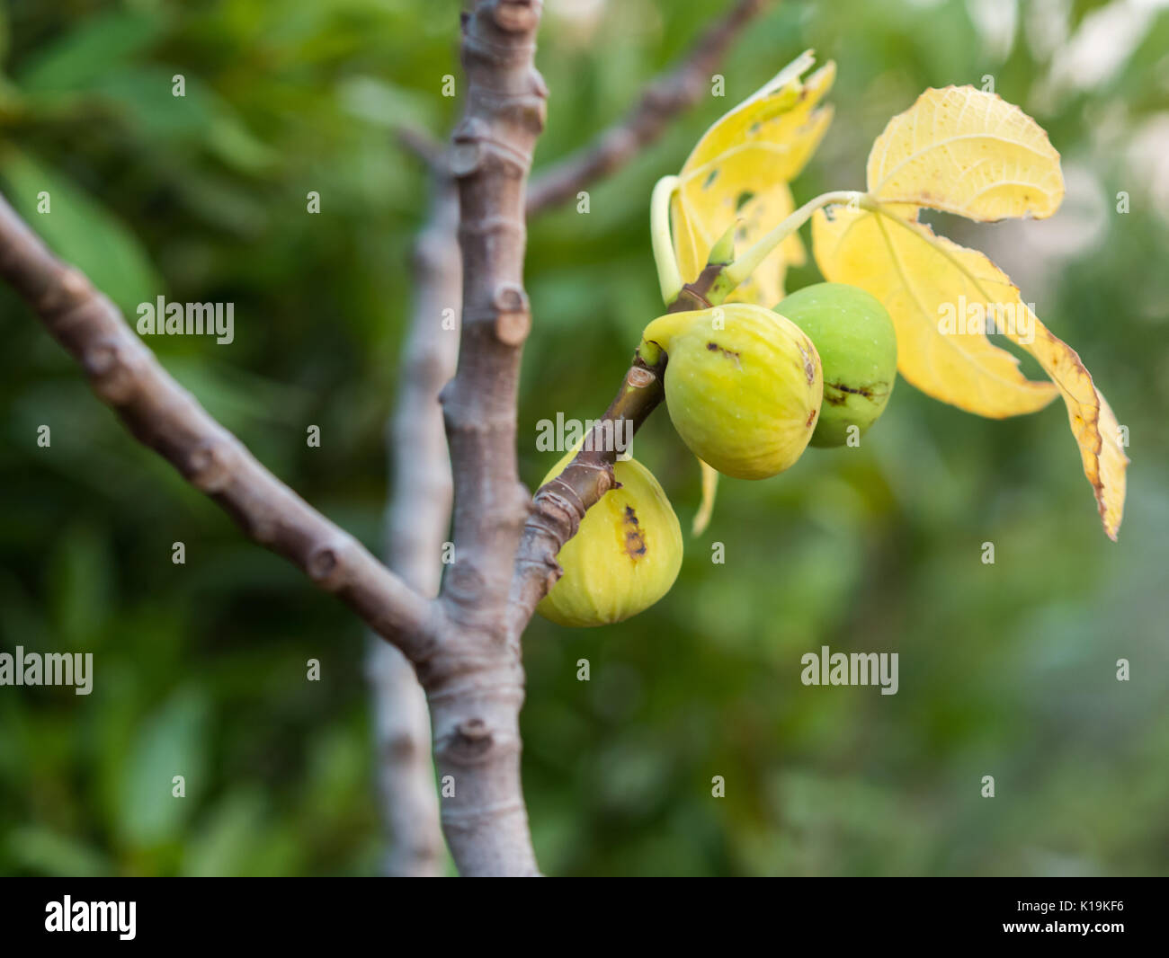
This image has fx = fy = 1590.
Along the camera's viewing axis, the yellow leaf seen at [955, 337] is 17 inches out.
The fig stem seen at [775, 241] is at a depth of 15 inches.
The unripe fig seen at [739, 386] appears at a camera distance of 15 inches.
